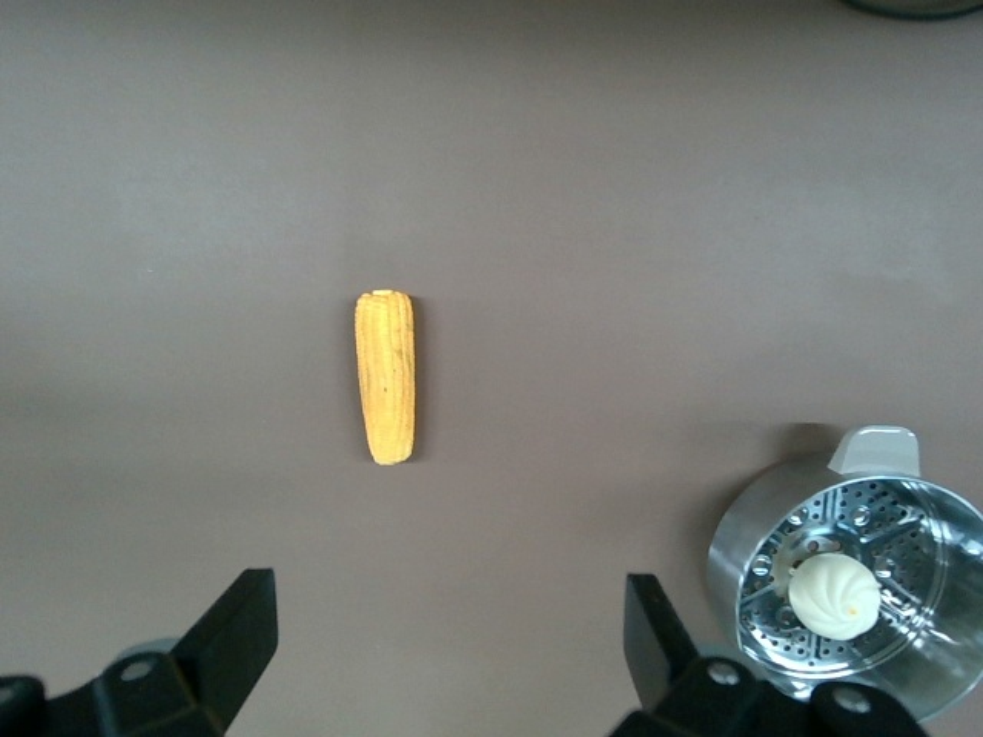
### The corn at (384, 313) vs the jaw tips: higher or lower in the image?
higher

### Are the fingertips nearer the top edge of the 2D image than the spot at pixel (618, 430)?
no

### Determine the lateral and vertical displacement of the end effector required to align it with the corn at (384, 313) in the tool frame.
80mm left; 68mm up

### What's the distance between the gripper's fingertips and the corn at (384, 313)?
370mm

